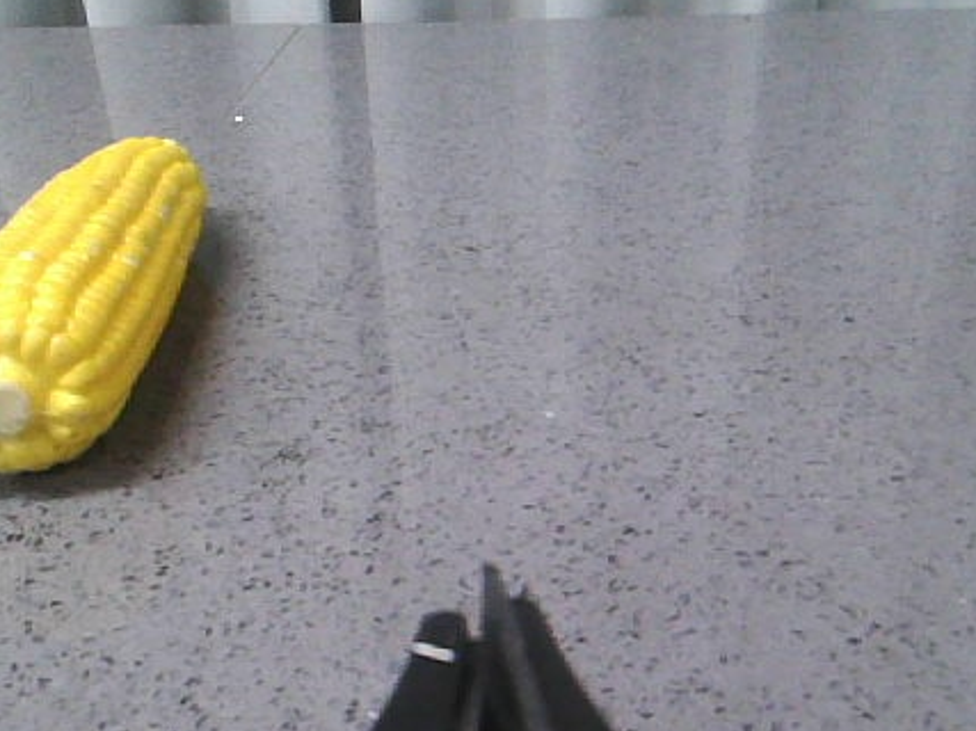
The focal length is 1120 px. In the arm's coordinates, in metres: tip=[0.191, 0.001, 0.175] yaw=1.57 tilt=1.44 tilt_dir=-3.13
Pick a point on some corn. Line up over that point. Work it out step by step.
Corn: at (65, 300)
Spot straight below the gripper: below the picture
Offset right in the picture ~ -0.098 m
Offset up in the picture ~ 0.151 m
Picture right, in the arm's axes = (cos(yaw), sin(yaw)) = (cos(1.57), sin(1.57)) = (0.001, 1.000)
Picture up, in the arm's axes = (-sin(yaw), cos(yaw)) = (-1.000, 0.001)
Move = offset right * picture right + offset up * picture up = -0.098 * (0.001, 1.000) + 0.151 * (-1.000, 0.001) = (-0.151, -0.098) m
Target = tip + move = (0.191, 0.001) + (-0.151, -0.098) = (0.040, -0.097) m
Length of the move = sqrt((-0.151)**2 + (-0.098)**2) = 0.180 m
Lined up to begin with (within 0.02 m)? 0.180 >= 0.02, so no
